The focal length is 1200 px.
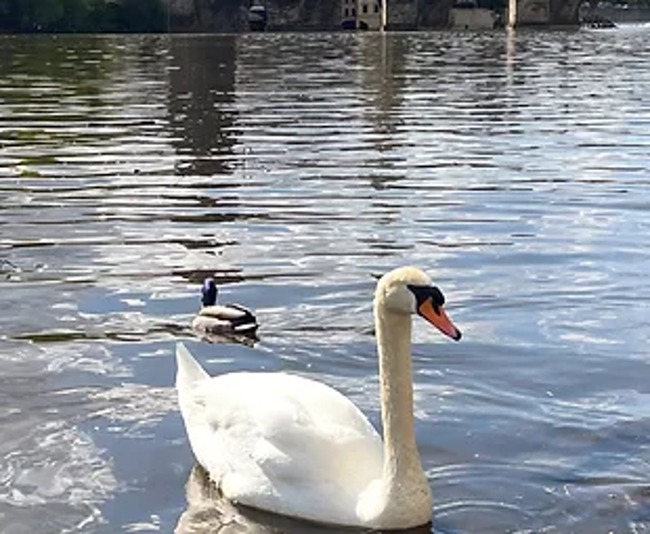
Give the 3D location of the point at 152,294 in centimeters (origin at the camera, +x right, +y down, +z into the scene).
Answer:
(-145, 23, 999)

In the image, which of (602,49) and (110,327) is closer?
(110,327)

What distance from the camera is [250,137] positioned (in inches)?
845

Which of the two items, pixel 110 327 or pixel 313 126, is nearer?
pixel 110 327

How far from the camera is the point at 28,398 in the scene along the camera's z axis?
7332mm

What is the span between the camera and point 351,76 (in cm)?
4191

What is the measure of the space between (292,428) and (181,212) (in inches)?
321

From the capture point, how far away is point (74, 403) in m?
7.27

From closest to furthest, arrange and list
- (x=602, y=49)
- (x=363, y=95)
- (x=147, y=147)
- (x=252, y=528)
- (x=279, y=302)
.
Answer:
(x=252, y=528), (x=279, y=302), (x=147, y=147), (x=363, y=95), (x=602, y=49)

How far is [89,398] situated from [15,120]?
1785 centimetres

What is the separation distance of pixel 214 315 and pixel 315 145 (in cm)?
1184

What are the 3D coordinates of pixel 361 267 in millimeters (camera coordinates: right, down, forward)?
(330, -6, 10945)

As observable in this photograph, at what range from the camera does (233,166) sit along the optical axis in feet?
57.6

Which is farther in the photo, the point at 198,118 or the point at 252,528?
the point at 198,118

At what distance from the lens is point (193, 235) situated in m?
12.4

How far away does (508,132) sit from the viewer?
73.1ft

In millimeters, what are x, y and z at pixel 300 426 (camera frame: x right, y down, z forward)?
(-120, 767, 5911)

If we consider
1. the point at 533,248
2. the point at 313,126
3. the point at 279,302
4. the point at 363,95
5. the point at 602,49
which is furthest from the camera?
the point at 602,49

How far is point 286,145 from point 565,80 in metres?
20.4

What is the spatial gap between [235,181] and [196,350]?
792cm

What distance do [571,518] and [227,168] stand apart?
12.1m

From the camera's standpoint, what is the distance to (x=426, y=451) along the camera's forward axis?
6.65 metres

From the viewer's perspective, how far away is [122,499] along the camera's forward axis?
5988 mm
